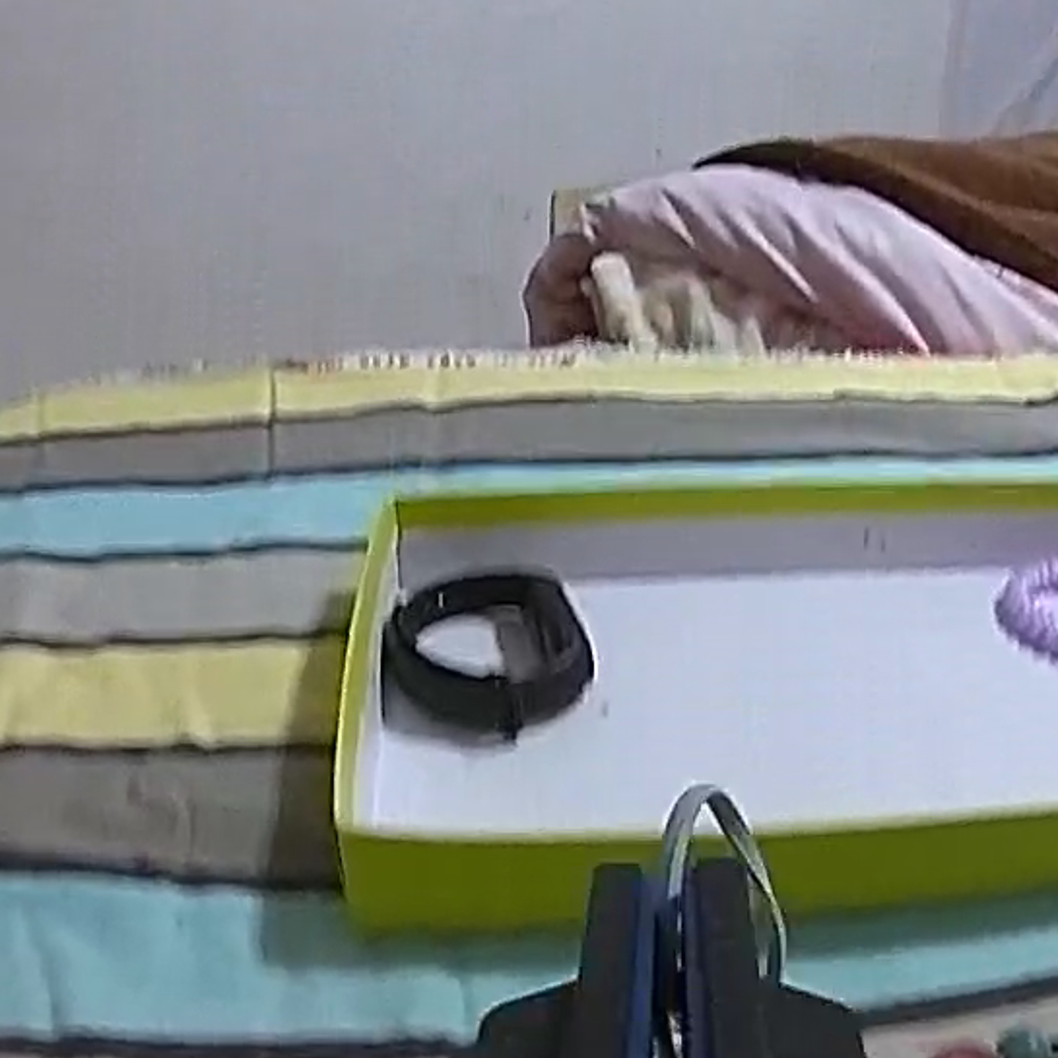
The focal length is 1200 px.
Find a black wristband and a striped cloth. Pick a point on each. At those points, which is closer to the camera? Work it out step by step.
Black wristband: at (488, 701), depth ≈ 31.7 cm
Striped cloth: at (14, 936), depth ≈ 24.8 cm
Comparison: 24.8 < 31.7
Closer: striped cloth
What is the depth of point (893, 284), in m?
0.71
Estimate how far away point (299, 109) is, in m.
1.26
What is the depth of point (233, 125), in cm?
122.5
